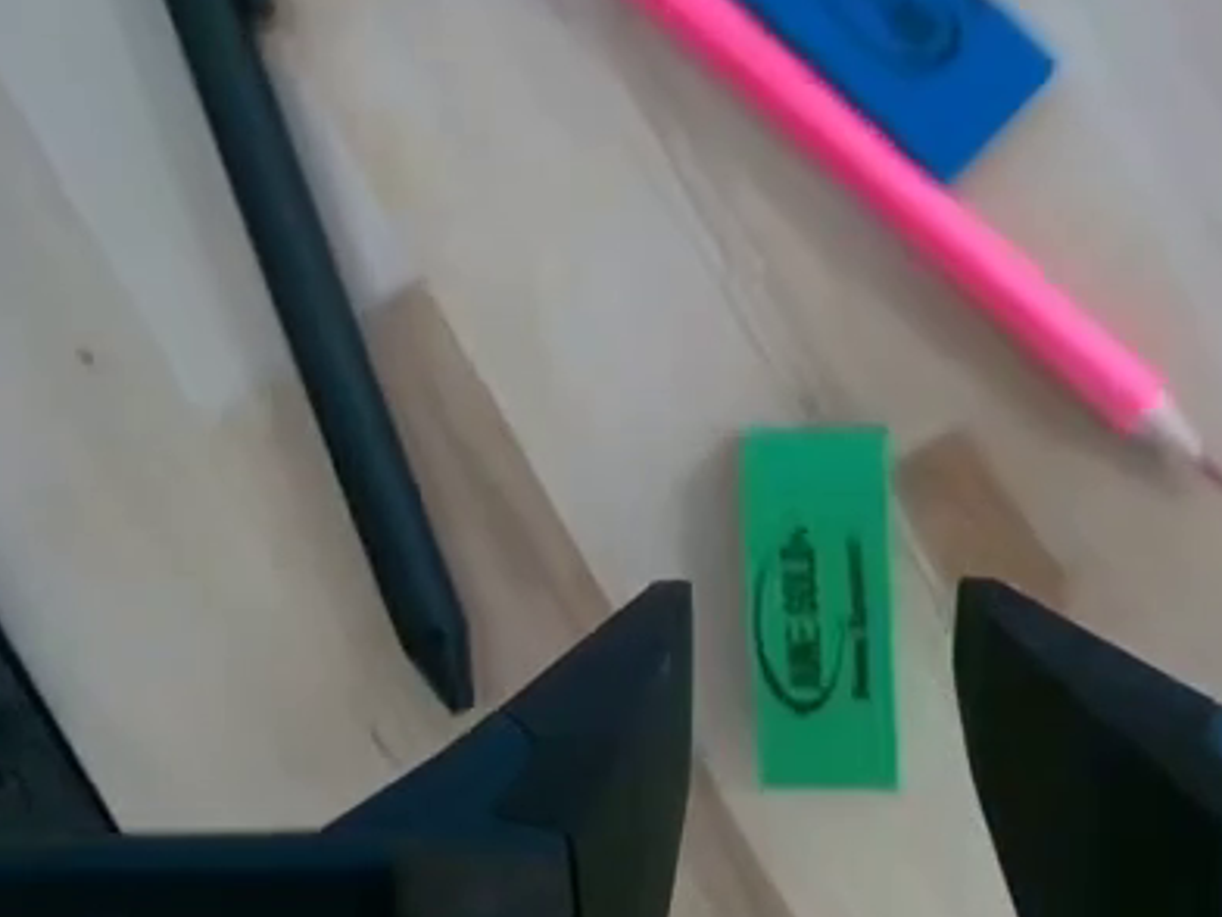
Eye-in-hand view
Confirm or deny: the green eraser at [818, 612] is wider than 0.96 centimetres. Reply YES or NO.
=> YES
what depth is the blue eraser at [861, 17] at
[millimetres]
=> 127 millimetres
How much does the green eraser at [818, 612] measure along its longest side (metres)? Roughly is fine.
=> 0.05 metres
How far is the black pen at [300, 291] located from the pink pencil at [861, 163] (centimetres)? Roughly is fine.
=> 8 centimetres
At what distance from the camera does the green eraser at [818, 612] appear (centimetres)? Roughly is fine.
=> 14 centimetres
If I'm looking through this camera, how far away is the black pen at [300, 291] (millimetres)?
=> 142 millimetres
